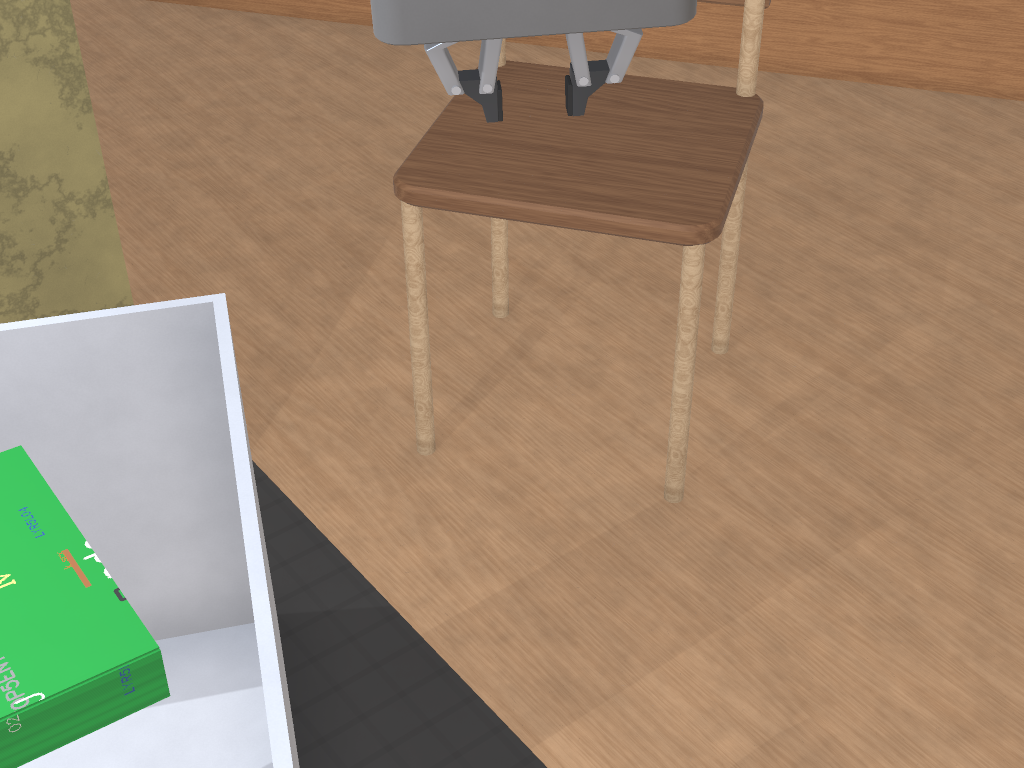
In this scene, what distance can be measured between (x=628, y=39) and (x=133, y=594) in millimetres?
391

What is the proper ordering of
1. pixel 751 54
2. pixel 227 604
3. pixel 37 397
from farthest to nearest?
pixel 751 54 → pixel 227 604 → pixel 37 397

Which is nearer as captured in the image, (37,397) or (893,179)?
(37,397)

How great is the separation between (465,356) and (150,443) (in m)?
1.590

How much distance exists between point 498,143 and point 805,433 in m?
0.657

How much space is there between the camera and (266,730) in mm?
719

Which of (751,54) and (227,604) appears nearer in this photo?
(227,604)

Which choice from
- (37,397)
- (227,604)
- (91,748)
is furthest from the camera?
(227,604)

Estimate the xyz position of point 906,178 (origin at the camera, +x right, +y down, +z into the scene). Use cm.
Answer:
(78.5, -40.9, 273.9)

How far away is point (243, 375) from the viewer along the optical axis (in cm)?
223.7

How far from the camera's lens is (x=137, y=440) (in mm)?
686

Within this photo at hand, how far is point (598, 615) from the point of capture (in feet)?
5.937

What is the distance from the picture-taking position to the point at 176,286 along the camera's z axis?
2.450m

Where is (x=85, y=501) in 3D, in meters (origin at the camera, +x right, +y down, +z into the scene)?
(-0.217, 0.060, 0.700)

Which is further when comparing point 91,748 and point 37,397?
point 91,748

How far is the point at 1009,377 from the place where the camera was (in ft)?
7.265

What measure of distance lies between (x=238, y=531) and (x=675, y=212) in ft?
3.598

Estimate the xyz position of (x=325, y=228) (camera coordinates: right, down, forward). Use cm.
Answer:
(-35.3, -29.4, 260.5)

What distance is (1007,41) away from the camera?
2.945 m

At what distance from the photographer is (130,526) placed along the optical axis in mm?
717

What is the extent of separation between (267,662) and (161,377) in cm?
23.6

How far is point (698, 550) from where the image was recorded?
1905 millimetres

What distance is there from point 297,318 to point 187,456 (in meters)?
1.686
